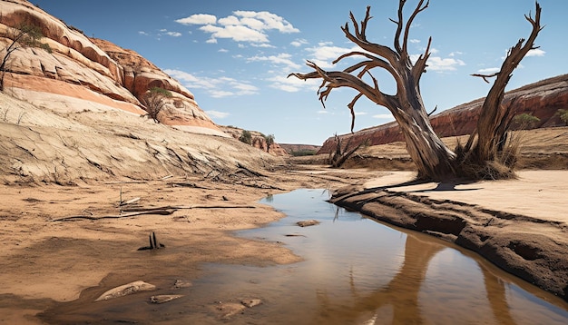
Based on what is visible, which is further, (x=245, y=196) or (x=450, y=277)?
(x=245, y=196)

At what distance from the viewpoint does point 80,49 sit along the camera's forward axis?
37.8 meters

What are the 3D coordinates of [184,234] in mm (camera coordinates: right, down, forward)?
(-1265, 919, 3953)

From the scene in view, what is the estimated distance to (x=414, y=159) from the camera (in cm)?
840

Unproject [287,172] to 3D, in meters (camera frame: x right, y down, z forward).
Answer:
(0.16, 0.54, 15.95)

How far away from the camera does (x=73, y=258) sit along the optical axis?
2762 millimetres

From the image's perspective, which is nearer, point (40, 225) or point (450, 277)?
point (450, 277)

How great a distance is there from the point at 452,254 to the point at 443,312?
64.6 inches

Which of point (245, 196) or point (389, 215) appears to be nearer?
point (389, 215)

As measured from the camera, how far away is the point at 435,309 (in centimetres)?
209

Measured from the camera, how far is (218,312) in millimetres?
1905

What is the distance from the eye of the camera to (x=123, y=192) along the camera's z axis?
21.0 ft

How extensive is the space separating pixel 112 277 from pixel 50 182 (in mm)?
4916

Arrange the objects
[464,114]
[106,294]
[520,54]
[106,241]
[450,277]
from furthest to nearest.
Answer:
[464,114], [520,54], [106,241], [450,277], [106,294]

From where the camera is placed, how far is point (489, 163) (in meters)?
7.01

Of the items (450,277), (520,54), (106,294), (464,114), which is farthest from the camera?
(464,114)

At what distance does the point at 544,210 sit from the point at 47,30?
145ft

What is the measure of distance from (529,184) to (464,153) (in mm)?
1743

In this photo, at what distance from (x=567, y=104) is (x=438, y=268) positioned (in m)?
42.4

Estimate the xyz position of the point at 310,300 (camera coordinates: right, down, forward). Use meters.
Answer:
(0.19, 0.96, 2.18)

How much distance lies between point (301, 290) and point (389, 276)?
0.91m

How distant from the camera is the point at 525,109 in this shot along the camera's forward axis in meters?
37.1

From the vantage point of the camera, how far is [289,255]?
10.9 ft
